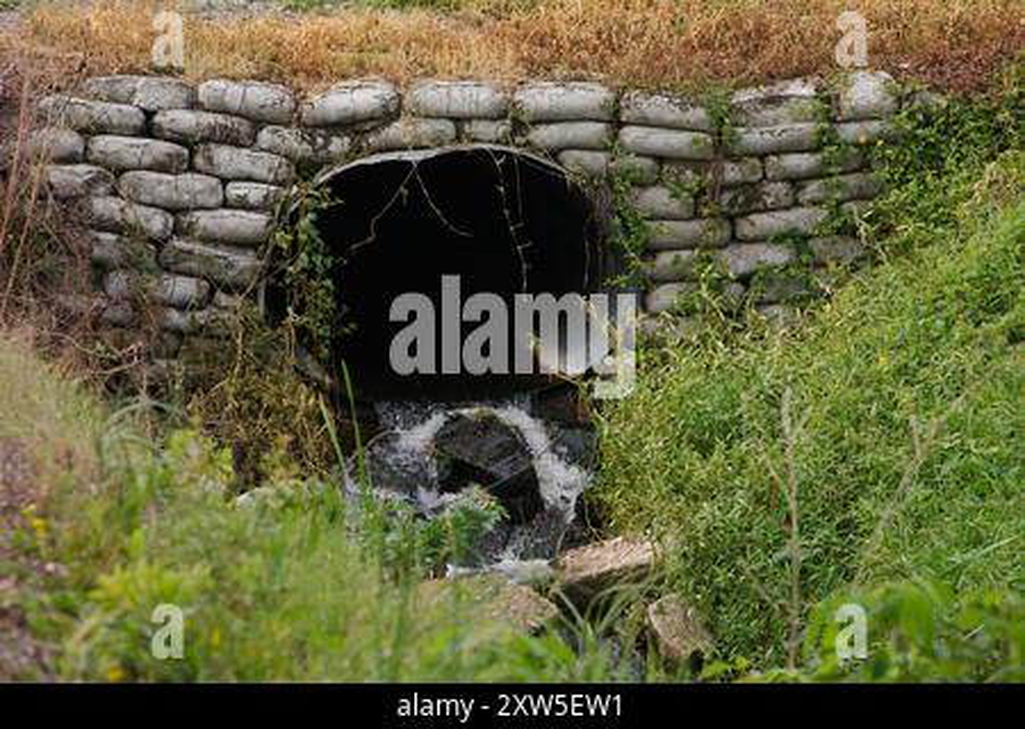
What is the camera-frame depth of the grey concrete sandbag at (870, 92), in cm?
1599.2
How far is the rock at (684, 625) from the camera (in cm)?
1125.8
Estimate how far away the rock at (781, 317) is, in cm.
1582.0
